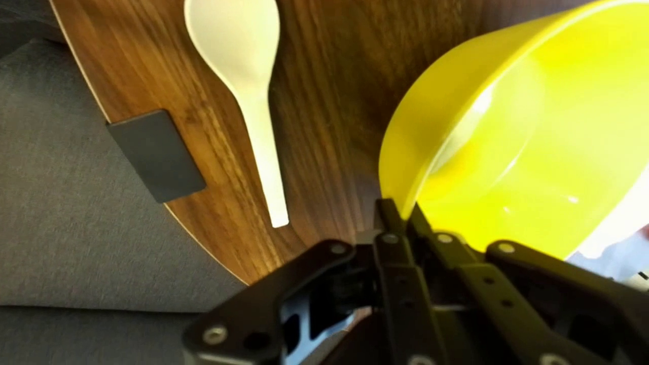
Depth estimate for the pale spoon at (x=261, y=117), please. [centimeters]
18.2 centimeters from the camera.
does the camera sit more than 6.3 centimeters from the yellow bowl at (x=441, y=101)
yes
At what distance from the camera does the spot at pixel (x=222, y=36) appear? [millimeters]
The depth is 158 millimeters.
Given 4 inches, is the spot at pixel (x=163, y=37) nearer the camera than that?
no
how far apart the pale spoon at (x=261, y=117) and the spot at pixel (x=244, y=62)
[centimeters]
That's roughly 2.7 centimeters.
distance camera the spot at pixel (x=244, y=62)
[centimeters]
Its depth is about 16.6 centimeters.
